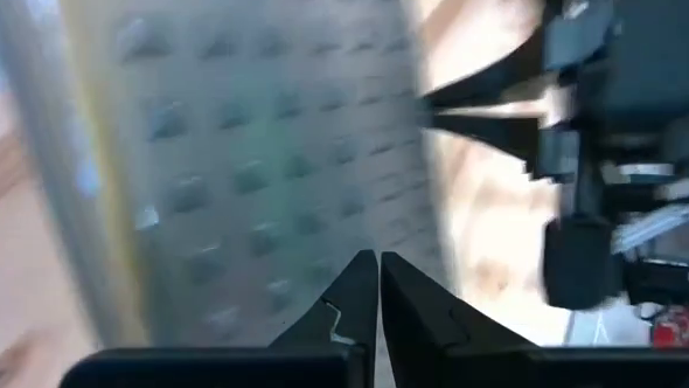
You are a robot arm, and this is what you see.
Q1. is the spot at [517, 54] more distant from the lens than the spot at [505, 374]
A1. Yes.

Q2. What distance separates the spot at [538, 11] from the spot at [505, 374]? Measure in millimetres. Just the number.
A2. 467

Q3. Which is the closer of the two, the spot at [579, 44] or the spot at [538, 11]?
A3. spot at [579, 44]

